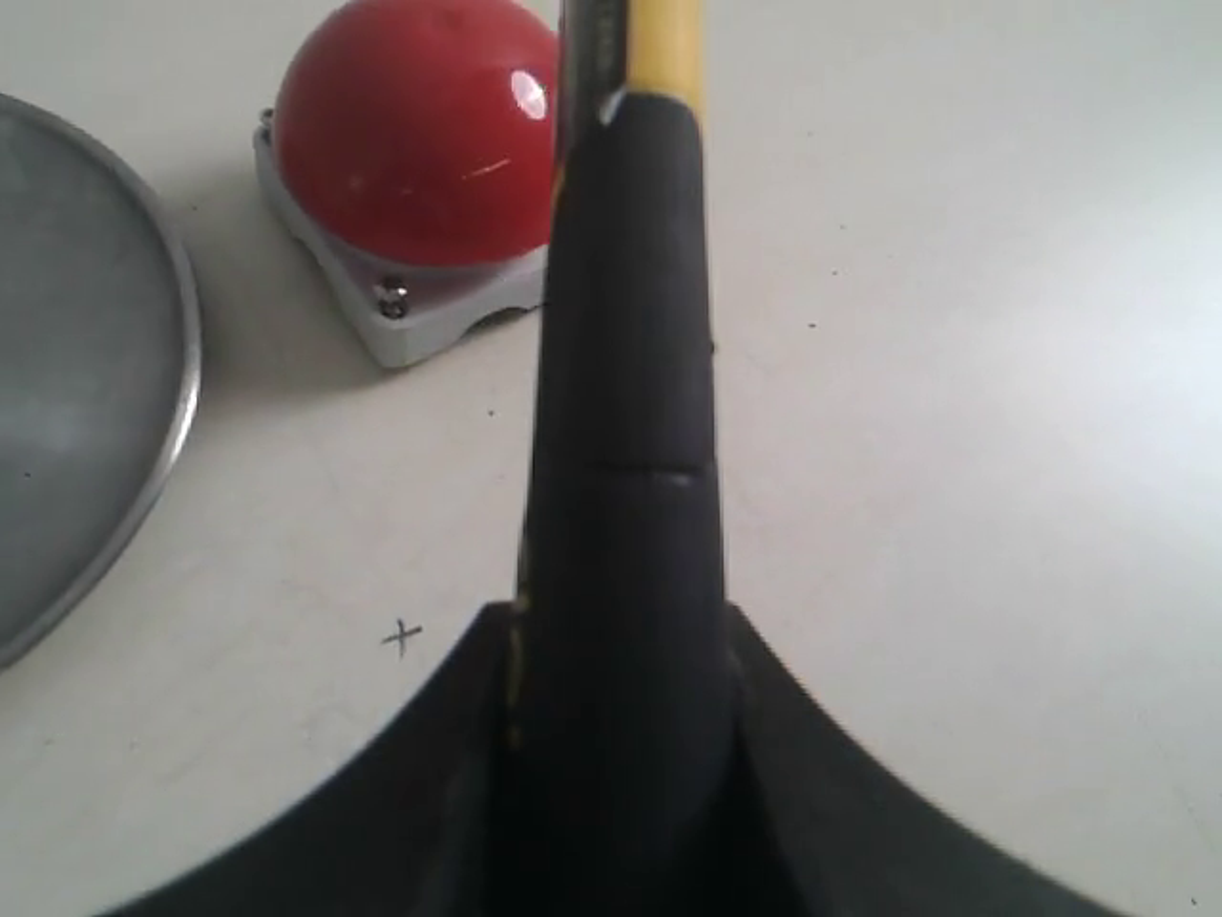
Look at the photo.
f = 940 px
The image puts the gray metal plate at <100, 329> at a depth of 10.5 inches.
